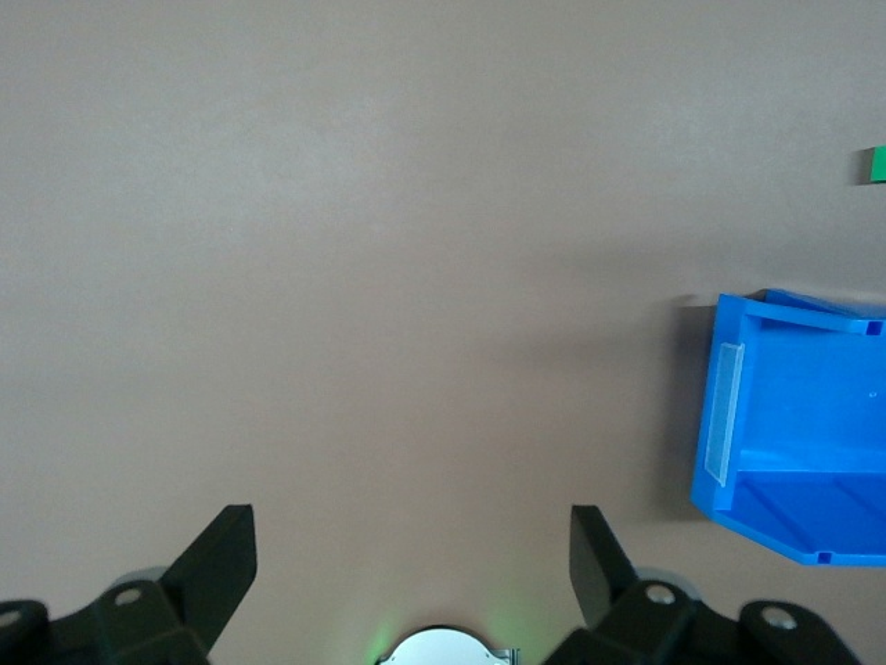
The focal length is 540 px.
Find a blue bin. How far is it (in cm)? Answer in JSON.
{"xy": [792, 439], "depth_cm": 63.1}
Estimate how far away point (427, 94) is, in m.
0.549
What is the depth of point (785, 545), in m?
0.530
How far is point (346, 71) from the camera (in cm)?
54.6
